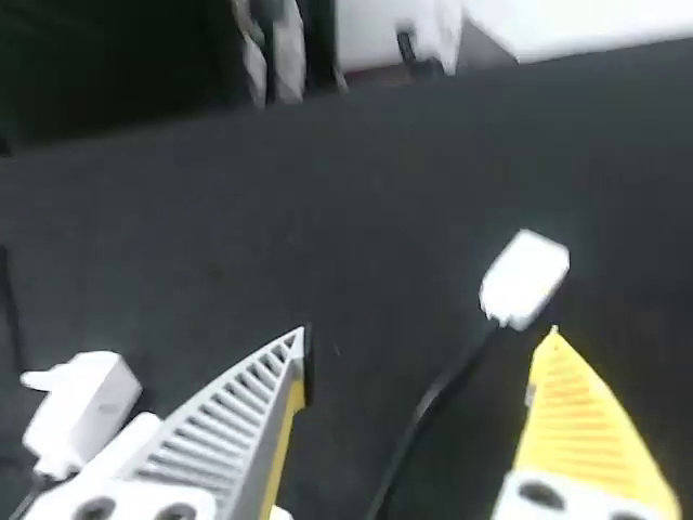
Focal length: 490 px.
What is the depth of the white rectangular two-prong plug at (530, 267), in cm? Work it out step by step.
True size ≈ 5.1 cm
Edge pixels: (494, 319), (550, 240)
Apparent size = √((550 − 494)² + (319 − 240)²) = 97 px
Distance = focal length × true size / apparent size = 490 × 5.1 / 97 = 25.8 cm
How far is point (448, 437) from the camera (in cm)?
22.5
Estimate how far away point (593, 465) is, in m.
0.080
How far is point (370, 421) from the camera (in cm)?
23.0
